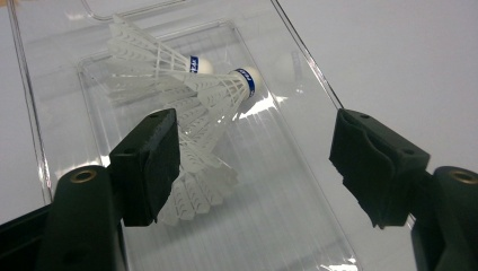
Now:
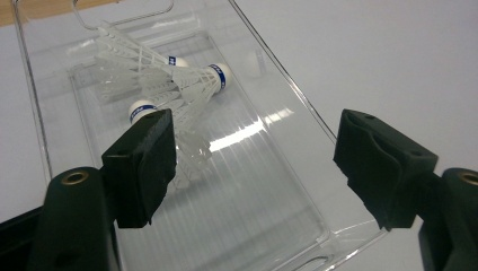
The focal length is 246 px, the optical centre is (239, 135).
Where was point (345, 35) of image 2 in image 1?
[392, 32]
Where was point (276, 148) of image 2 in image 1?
[307, 169]
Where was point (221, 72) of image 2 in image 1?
[250, 79]
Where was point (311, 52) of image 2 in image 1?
[351, 52]
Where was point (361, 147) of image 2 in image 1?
on the gripper
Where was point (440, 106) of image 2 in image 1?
out of view
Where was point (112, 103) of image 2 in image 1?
[125, 106]
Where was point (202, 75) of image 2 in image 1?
[230, 85]
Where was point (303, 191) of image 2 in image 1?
[334, 221]
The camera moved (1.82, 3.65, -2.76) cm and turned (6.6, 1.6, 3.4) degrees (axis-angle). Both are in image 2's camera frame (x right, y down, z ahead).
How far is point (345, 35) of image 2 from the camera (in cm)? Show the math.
Match in image 1: (392, 32)
Lens distortion: small
Without the rotation = (392, 32) rotated by (-6.6, -1.6, -3.4) degrees = (371, 57)
Shift in x = 371 - 345 = 26 px
Pixels from centre = 371 - 239 = 132 px
Depth = (focal length × move right - pixels from centre × move ahead) / shift = (246 × 1.82 - 132 × (-2.76)) / 26 = (447.72 - (-364.32)) / 26 = 812.04 / 26 = 31.2 cm
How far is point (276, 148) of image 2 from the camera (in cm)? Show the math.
Match in image 1: (307, 169)
Lens distortion: small
Without the rotation = (307, 169) rotated by (-6.6, -1.6, -3.4) degrees = (304, 194)
Shift in y = 194 - 148 = 46 px
Pixels from centre = 194 - 135 = 59 px
Depth = (focal length × move down - pixels from centre × move ahead) / shift = (246 × 3.65 - 59 × (-2.76)) / 46 = (897.9 - (-162.84)) / 46 = 1060.74 / 46 = 23.1 cm
